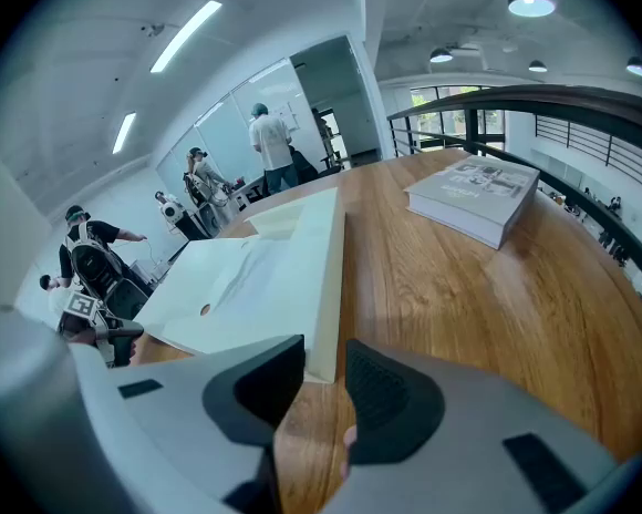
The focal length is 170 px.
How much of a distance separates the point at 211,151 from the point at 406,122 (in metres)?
3.42

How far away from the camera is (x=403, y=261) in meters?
0.20

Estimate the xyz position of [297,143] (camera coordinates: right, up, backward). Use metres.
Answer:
(-0.398, 1.862, -2.409)

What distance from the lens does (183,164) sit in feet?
9.55

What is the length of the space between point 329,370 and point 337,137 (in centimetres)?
623.5

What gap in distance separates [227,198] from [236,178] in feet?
3.66

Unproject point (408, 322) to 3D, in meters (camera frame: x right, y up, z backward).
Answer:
(0.084, -0.063, -0.142)

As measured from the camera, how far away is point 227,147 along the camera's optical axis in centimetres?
258.0

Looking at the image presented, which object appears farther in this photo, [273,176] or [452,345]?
[273,176]

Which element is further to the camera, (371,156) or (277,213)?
(371,156)

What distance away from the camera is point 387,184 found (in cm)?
38.7

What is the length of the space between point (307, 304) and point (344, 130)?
617.7 cm

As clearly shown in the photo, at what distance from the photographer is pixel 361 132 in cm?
454.3

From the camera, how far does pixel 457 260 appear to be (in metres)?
0.16

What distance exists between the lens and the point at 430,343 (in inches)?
4.70

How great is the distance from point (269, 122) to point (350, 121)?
4.21 metres

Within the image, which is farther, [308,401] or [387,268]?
[387,268]

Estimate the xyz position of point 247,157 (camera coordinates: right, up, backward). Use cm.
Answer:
(-136.8, 182.9, -267.4)

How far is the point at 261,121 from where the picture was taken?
61.47 inches

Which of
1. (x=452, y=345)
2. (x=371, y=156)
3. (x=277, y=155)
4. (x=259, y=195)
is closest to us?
(x=452, y=345)

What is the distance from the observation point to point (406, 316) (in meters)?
0.15

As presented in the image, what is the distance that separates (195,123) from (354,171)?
3875mm

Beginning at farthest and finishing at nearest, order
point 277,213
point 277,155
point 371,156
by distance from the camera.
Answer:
point 371,156 → point 277,155 → point 277,213
